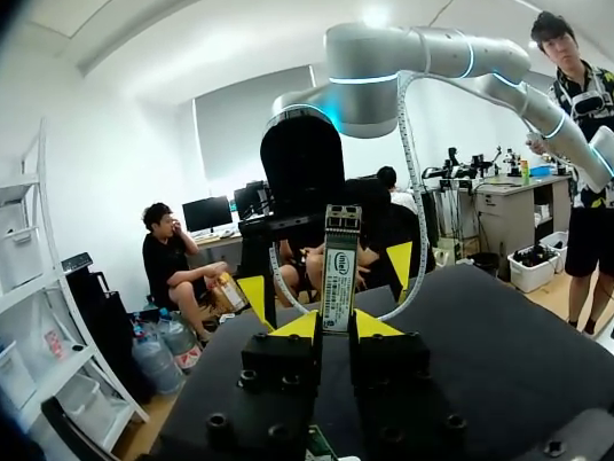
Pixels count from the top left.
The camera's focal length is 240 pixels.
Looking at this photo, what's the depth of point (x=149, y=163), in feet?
7.5 feet
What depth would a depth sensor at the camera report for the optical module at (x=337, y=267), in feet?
0.3 feet
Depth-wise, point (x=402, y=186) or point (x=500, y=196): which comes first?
Point (x=500, y=196)
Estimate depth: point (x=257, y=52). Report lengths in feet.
6.8 feet
